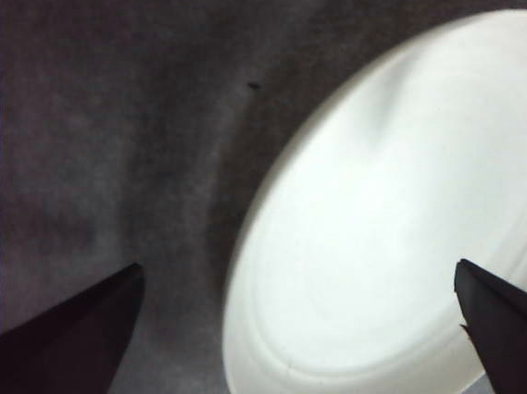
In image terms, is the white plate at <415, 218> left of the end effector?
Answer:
nope
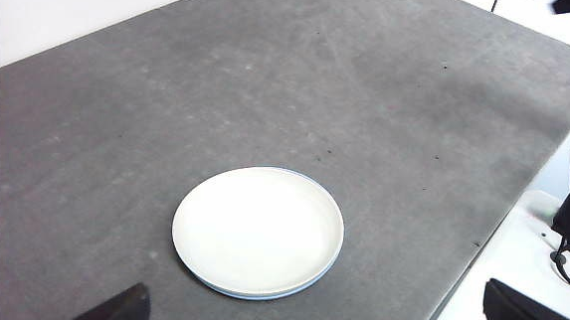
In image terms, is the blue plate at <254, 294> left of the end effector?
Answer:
yep
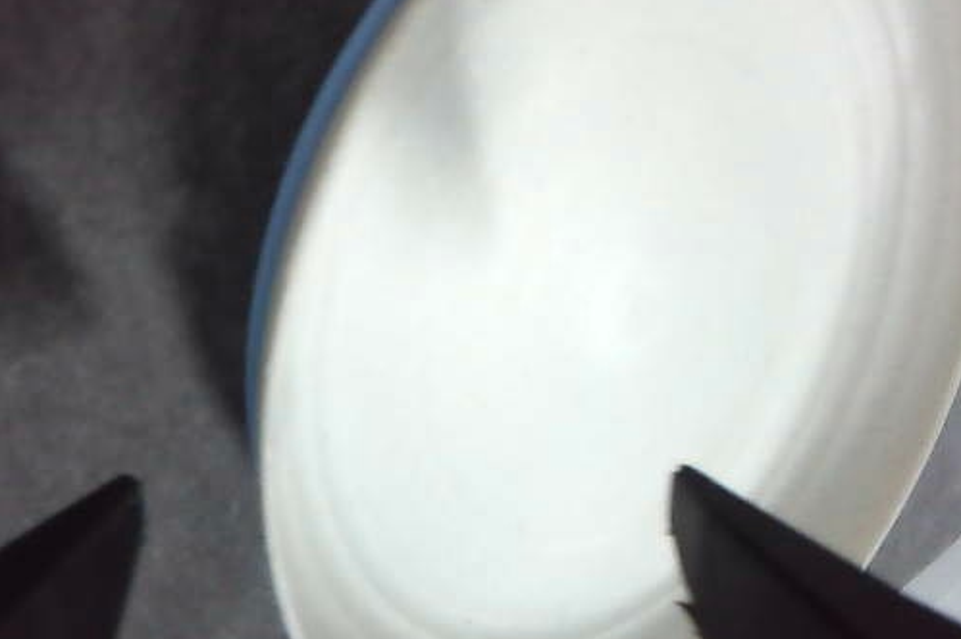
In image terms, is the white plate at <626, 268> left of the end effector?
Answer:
nope
